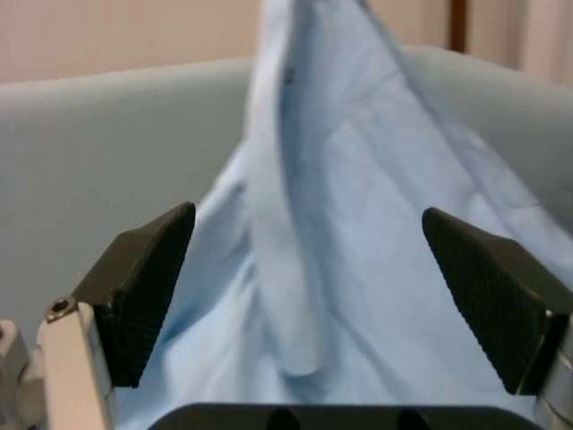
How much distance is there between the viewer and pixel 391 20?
74.4 centimetres

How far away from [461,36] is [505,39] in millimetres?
350

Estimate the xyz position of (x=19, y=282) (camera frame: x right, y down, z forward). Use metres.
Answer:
(-0.398, 0.075, 0.434)

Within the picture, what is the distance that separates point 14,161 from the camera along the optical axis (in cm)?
41.2

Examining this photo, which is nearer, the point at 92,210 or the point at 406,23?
the point at 92,210

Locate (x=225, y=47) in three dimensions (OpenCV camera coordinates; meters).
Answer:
(-0.125, -0.272, 0.620)

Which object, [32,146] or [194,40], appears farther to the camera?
[194,40]

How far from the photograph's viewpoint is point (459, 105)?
0.589 meters

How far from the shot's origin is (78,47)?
0.516m

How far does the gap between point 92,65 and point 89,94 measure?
0.133 m

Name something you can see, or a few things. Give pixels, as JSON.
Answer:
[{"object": "shirt", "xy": [376, 269]}]

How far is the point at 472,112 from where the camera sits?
571 mm

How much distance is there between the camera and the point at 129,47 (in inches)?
21.65

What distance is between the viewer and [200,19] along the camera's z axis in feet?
1.944

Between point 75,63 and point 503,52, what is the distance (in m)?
1.180

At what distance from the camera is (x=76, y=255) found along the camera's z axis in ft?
1.499

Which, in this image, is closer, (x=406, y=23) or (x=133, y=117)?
(x=133, y=117)

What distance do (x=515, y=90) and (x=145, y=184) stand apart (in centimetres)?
64.9
